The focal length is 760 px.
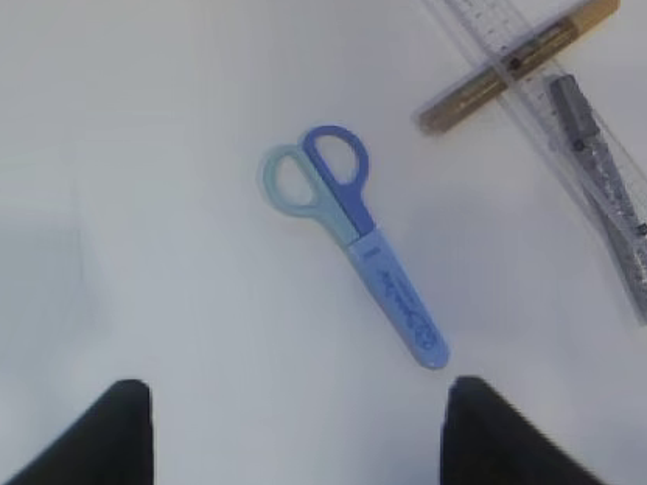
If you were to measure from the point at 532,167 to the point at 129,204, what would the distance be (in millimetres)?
196

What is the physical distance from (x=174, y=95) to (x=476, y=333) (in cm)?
17.7

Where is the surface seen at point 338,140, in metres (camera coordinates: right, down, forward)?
(0.007, -0.048, 0.361)

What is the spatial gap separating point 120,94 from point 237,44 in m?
0.060

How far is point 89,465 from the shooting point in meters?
0.089

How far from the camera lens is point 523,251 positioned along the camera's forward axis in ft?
1.225

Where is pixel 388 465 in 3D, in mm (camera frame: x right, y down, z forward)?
(28, 97, 338)

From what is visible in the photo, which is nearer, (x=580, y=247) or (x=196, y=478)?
(x=196, y=478)

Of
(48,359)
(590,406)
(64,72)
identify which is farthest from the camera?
(590,406)

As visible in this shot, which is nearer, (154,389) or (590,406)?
(154,389)

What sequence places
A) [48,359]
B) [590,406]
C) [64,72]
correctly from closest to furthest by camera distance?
[48,359] → [64,72] → [590,406]

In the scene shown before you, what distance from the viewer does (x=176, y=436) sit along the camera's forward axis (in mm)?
318

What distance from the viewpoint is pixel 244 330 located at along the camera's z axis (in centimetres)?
33.3

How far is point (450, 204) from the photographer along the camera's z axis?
369 mm

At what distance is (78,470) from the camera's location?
0.088 meters

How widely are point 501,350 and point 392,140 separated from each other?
11.1cm

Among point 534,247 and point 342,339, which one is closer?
point 342,339

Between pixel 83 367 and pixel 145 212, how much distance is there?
7.1 cm

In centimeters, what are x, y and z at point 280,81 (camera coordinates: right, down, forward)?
(-2.0, -7.6, 36.0)

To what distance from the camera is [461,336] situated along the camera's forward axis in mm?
357

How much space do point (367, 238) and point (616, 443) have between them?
150 millimetres

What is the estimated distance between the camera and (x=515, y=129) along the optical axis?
1.264 ft

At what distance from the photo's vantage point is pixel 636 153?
400 millimetres
